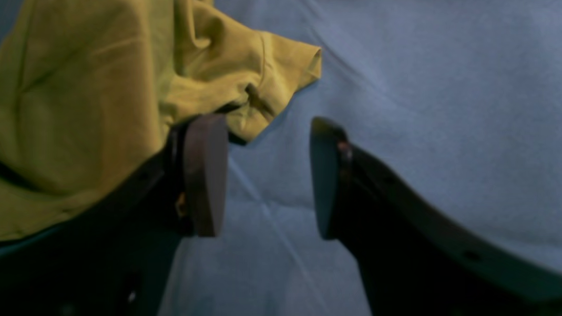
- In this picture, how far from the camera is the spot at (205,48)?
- 0.203 m.
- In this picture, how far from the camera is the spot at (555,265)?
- 0.185 m.
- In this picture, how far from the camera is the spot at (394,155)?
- 0.211 m.
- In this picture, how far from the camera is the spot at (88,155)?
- 0.178 m.
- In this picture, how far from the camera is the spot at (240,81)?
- 0.195 m.
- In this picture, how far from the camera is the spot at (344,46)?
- 0.238 m.
